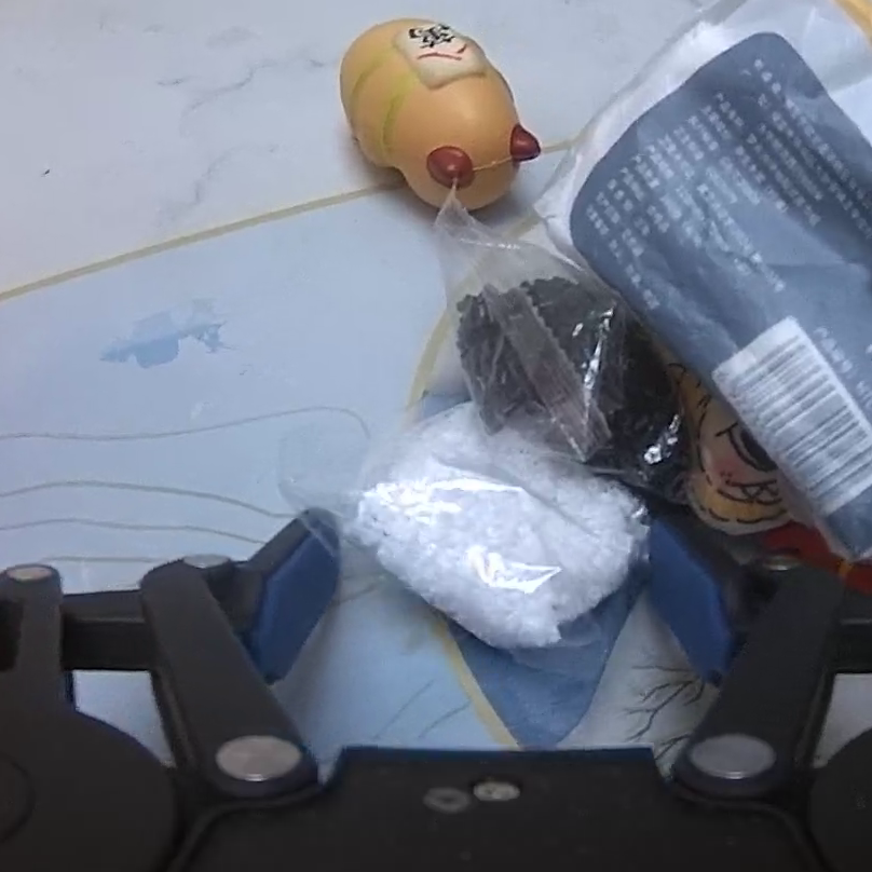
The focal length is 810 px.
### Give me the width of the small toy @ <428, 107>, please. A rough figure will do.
Around 5 centimetres

